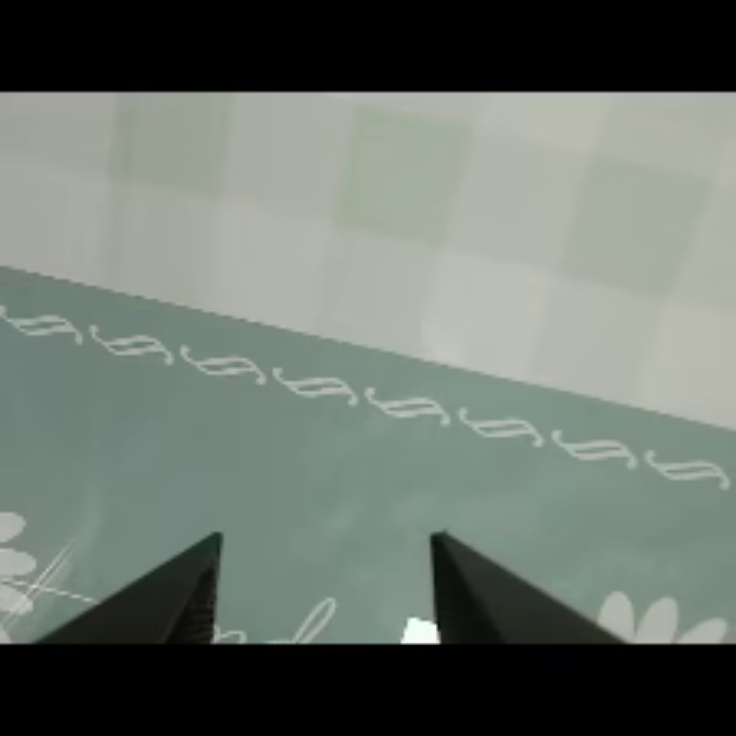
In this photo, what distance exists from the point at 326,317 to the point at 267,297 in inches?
0.94

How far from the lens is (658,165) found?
26.0cm

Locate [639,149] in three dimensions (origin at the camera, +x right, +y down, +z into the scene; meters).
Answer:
(0.109, -0.089, 0.259)

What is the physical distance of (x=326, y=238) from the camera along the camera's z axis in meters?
0.278

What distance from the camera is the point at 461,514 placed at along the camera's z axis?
0.307 m

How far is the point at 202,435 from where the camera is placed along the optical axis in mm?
307

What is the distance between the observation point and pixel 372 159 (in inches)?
10.54

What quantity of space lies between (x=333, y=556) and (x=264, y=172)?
6.19 inches

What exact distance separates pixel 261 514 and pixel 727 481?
18.4cm

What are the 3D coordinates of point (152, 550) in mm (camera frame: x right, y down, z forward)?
(-72, 61, 323)

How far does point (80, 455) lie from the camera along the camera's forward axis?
1.031ft

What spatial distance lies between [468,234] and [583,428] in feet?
0.288

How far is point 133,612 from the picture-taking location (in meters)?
0.143

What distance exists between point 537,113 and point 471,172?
0.093 ft

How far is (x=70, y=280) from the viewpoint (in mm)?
293

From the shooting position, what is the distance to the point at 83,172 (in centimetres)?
27.9

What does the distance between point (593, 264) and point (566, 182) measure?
1.22 inches

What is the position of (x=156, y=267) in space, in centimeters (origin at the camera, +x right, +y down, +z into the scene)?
(-6.3, -5.4, 28.8)
